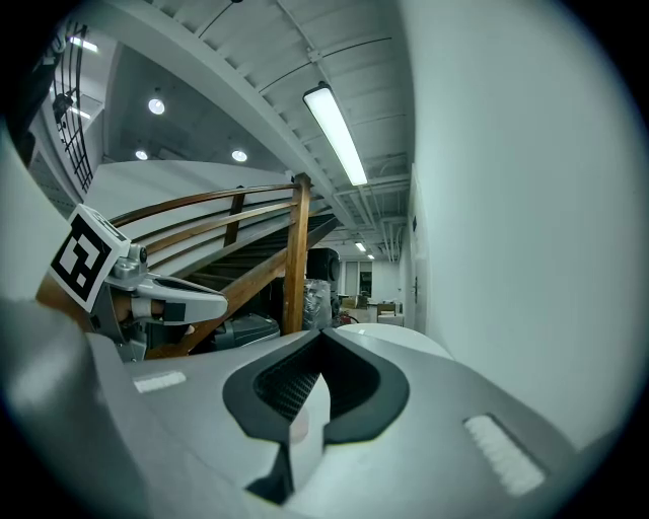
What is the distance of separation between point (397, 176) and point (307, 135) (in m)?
1.086

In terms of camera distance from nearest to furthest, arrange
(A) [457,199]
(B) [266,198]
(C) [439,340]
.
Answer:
(A) [457,199], (C) [439,340], (B) [266,198]

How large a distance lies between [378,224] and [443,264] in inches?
96.95

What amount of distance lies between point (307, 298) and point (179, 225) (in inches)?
76.26

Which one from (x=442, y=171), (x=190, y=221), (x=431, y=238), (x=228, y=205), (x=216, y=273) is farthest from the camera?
(x=228, y=205)

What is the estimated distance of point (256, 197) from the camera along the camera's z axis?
2640 mm

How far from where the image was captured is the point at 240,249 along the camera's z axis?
6.808 feet

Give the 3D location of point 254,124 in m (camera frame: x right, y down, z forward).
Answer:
(-0.581, -1.131, 1.002)

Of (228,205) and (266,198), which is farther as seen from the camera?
(266,198)

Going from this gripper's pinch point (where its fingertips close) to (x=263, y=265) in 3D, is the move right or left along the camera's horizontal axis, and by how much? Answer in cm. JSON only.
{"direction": "left", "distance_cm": 50.5}

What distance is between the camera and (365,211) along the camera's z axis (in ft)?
8.407

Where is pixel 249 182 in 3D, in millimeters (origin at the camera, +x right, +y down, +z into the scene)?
(-1357, -1391, 2572)

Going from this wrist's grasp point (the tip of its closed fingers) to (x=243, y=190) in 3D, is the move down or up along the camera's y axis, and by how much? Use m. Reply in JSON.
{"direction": "up", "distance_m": 0.534}

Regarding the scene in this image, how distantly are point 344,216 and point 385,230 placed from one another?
3.371ft

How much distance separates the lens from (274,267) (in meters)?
1.398

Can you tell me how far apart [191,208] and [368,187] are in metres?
2.419

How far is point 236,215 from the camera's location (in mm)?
945

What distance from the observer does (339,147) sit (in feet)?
3.796

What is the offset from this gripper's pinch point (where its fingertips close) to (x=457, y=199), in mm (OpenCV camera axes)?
(532, -278, 356)

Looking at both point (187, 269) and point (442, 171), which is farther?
point (187, 269)

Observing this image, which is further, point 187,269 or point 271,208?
point 271,208

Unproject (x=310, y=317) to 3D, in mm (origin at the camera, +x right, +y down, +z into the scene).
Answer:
(-142, 742, 1800)

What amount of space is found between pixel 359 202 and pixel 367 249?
206.3cm

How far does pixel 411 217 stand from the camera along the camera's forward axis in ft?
5.917

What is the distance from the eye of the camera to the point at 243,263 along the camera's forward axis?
154.8 cm

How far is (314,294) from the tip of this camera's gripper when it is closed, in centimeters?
182.4

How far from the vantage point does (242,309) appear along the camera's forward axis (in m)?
1.337
